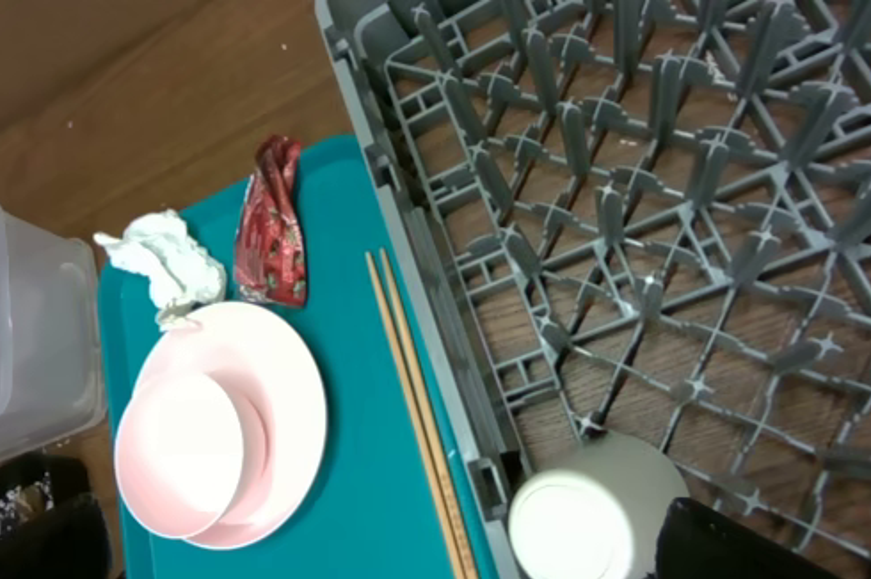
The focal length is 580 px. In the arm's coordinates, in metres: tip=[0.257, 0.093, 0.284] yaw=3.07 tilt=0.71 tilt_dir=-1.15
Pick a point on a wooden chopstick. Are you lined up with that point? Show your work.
Wooden chopstick: at (379, 295)
Where the gripper would land if it went straight down: (556, 453)
Offset right in the picture ≈ -0.121 m
Offset up in the picture ≈ 0.110 m
Picture right, in the arm's axes = (cos(yaw), sin(yaw)) = (cos(3.07), sin(3.07)) = (-0.997, 0.072)
Picture up, in the arm's axes = (-sin(yaw), cos(yaw)) = (-0.072, -0.997)
Move = offset right × picture right + offset up × picture up = -0.121 × (-0.997, 0.072) + 0.110 × (-0.072, -0.997) = (0.113, -0.118) m
Goal = tip + move = (0.257, 0.093) + (0.113, -0.118) = (0.370, -0.025) m
Distance to move = √(0.113² + (-0.118)²) = 0.163 m
Lined up (within 0.02 m)? 0.163 ≥ 0.02, so no
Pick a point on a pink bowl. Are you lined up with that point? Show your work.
Pink bowl: at (191, 455)
Where the gripper would land if it went straight down: (556, 453)
Offset right in the picture ≈ -0.278 m
Offset up in the picture ≈ -0.010 m
Picture right, in the arm's axes = (cos(yaw), sin(yaw)) = (cos(3.07), sin(3.07)) = (-0.997, 0.072)
Picture up, in the arm's axes = (-sin(yaw), cos(yaw)) = (-0.072, -0.997)
Move = offset right × picture right + offset up × picture up = -0.278 × (-0.997, 0.072) + (-0.010) × (-0.072, -0.997) = (0.278, -0.010) m
Goal = tip + move = (0.257, 0.093) + (0.278, -0.010) = (0.535, 0.083) m
Distance to move = √(0.278² + (-0.010)²) = 0.278 m
Lined up (within 0.02 m)? 0.278 ≥ 0.02, so no
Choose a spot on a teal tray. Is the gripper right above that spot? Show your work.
Teal tray: at (343, 578)
Where the gripper would land if it went straight down: (556, 453)
Offset right in the picture ≈ -0.147 m
Offset up in the picture ≈ -0.090 m
Picture right, in the arm's axes = (cos(yaw), sin(yaw)) = (cos(3.07), sin(3.07)) = (-0.997, 0.072)
Picture up, in the arm's axes = (-sin(yaw), cos(yaw)) = (-0.072, -0.997)
Move = offset right × picture right + offset up × picture up = -0.147 × (-0.997, 0.072) + (-0.090) × (-0.072, -0.997) = (0.153, 0.079) m
Goal = tip + move = (0.257, 0.093) + (0.153, 0.079) = (0.410, 0.172) m
Distance to move = √(0.153² + 0.079²) = 0.172 m
Lined up (within 0.02 m)? 0.172 ≥ 0.02, so no
